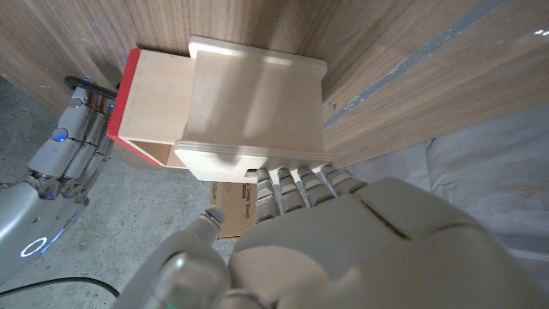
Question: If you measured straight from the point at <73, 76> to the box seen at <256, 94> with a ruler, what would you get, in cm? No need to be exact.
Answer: 22 centimeters

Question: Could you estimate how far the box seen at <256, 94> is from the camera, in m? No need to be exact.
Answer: 0.16 meters

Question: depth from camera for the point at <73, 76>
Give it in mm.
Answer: 212 millimeters

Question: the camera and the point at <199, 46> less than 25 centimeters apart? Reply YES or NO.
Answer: YES

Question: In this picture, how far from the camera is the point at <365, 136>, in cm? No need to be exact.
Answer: 33 centimeters

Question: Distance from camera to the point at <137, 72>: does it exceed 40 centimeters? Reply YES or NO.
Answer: NO

